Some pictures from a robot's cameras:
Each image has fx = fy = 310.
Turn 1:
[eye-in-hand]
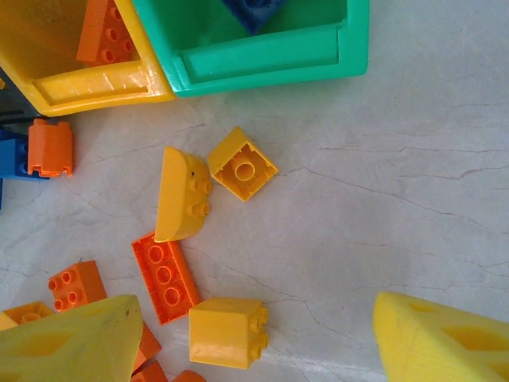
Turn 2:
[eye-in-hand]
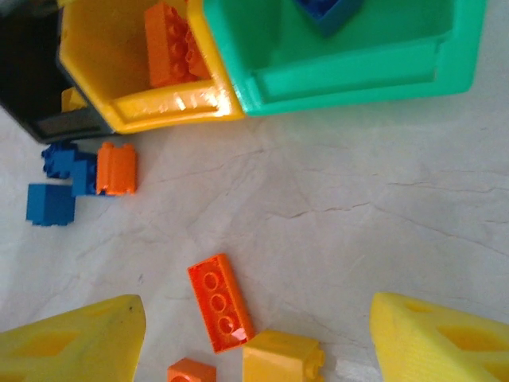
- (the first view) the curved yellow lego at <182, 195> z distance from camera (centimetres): 19.9
